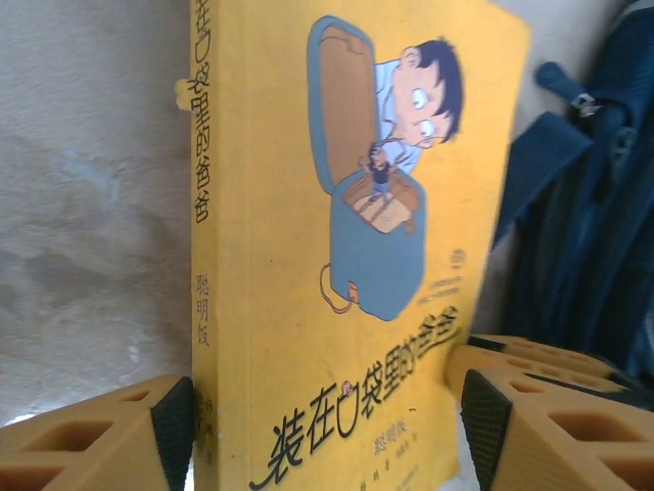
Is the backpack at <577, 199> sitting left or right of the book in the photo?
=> right
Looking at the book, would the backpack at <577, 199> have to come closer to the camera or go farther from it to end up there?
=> closer
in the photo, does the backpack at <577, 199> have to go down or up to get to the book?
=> up
